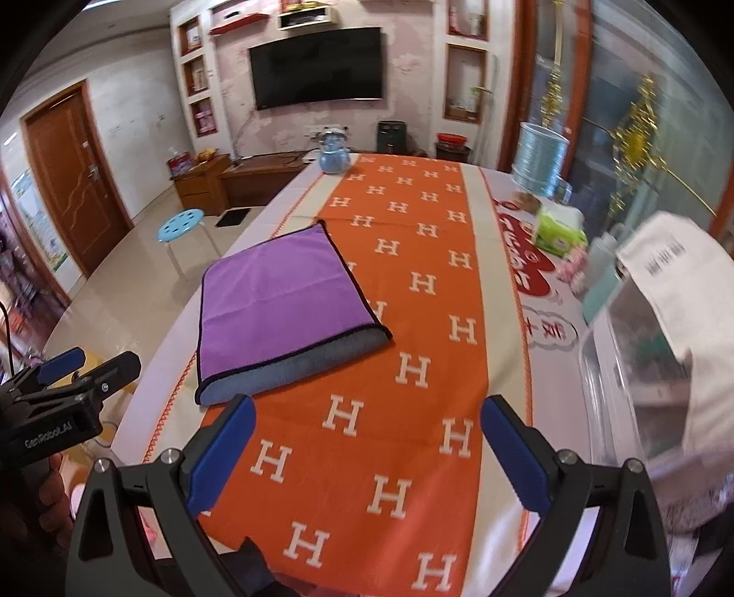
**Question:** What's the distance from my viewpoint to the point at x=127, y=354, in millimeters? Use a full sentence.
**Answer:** The distance between the lens and the point at x=127, y=354 is 130 mm.

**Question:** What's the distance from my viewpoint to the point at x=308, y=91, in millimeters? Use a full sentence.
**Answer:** The distance between the lens and the point at x=308, y=91 is 1673 mm.

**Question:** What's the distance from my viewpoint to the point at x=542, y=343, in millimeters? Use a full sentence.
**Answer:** The distance between the lens and the point at x=542, y=343 is 404 mm.

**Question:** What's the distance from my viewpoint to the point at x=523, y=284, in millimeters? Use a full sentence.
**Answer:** The distance between the lens and the point at x=523, y=284 is 493 mm.

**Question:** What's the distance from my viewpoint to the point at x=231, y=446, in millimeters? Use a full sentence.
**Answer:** The distance between the lens and the point at x=231, y=446 is 87 mm.

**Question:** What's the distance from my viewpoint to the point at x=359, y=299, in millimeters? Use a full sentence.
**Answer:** The distance between the lens and the point at x=359, y=299 is 466 mm.

